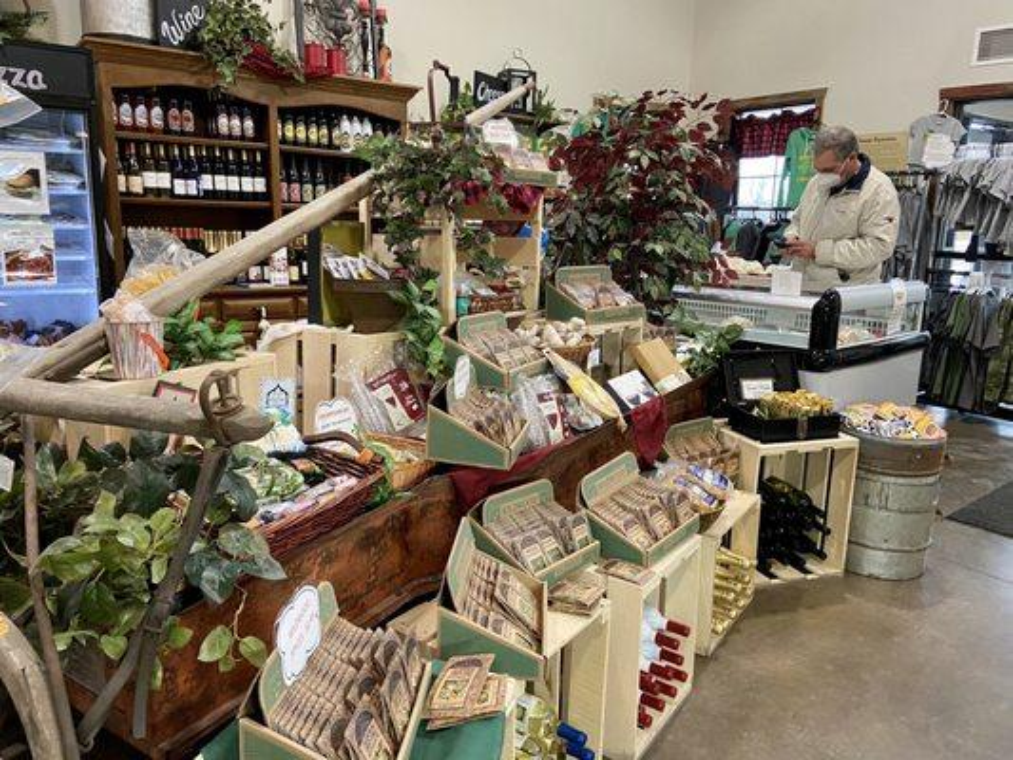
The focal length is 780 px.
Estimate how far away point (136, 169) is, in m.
4.613
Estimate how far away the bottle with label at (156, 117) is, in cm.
462.5
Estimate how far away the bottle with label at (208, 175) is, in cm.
489.8
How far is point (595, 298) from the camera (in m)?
2.972
